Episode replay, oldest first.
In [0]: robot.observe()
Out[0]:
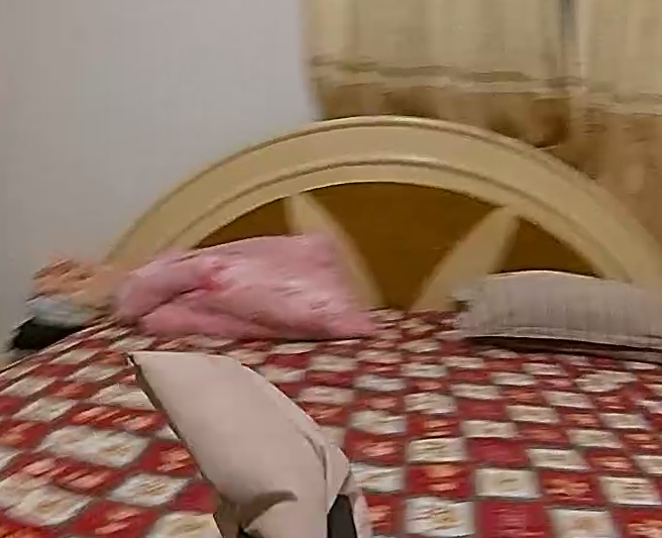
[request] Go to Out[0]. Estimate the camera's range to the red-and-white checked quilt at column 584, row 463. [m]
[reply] 0.84m
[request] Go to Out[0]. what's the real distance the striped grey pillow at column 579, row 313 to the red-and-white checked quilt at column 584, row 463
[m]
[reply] 0.61m
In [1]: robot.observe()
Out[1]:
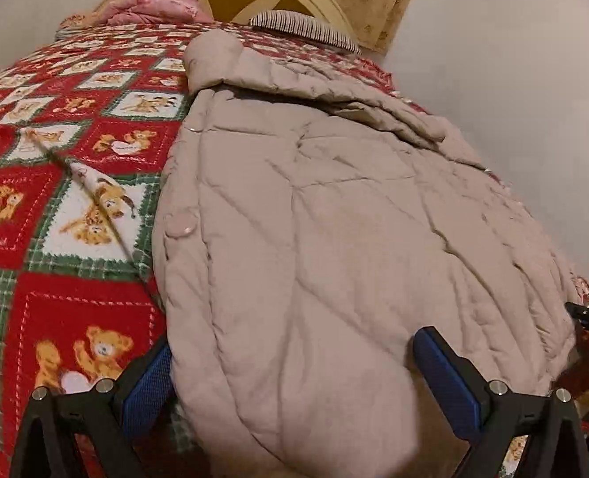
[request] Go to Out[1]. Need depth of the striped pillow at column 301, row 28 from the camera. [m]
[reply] 1.12m
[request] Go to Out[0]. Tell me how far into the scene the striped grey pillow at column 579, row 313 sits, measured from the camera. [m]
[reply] 1.38m
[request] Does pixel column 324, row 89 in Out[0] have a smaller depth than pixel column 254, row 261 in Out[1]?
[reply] no
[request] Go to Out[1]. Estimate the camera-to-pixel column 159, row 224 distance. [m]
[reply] 0.12m
